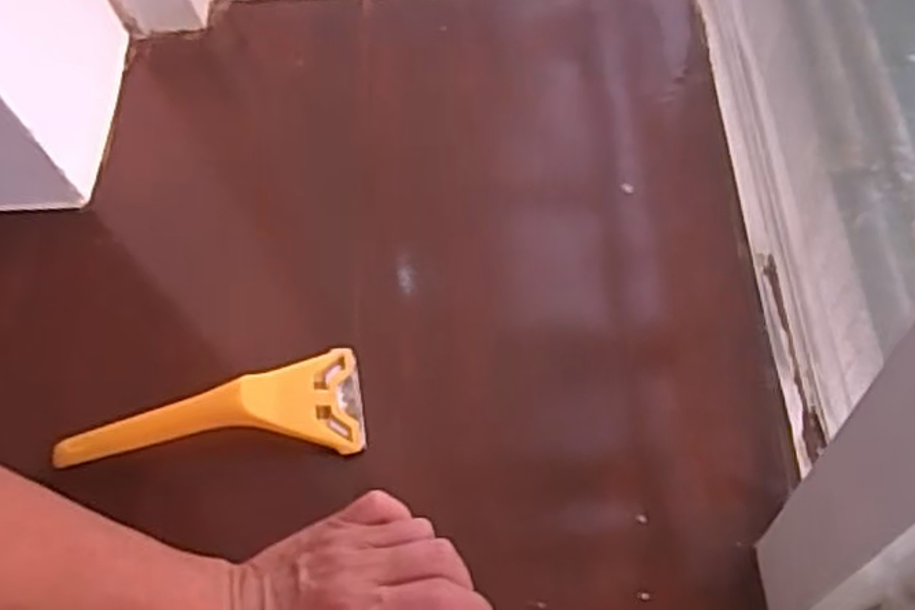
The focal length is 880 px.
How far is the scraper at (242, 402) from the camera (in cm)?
47.2
